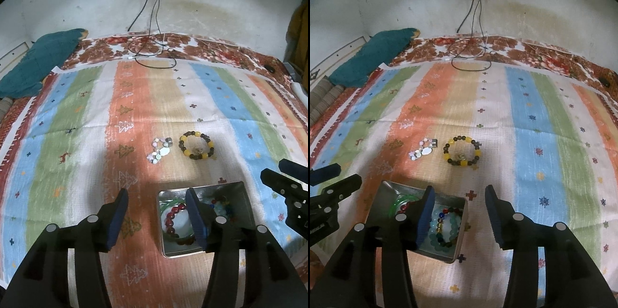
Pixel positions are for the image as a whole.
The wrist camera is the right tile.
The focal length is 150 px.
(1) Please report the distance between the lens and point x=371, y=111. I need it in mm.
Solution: About 415 mm.
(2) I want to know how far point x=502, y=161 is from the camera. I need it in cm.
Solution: About 29.2 cm.
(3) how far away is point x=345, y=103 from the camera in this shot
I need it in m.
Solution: About 0.481 m.
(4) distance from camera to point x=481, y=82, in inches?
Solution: About 18.4 in.
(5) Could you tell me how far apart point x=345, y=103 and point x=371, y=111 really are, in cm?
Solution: About 25.9 cm.
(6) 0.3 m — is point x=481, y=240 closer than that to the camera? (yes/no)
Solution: Yes.
